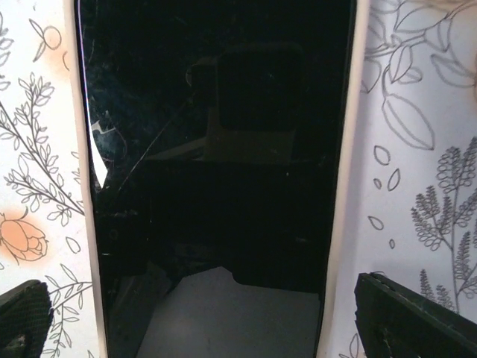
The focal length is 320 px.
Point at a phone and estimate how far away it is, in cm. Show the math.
Pixel: (216, 74)
Opposite edges: (91, 178), (336, 178)
Span in pixels = 336 - 91 = 245 px
Real span ≈ 7.8 cm
Distance = focal length * real span / span in pixels = 320 * 7.8 / 245 = 10.2 cm
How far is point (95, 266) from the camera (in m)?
0.116
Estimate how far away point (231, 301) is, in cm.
11.3
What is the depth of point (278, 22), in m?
0.087
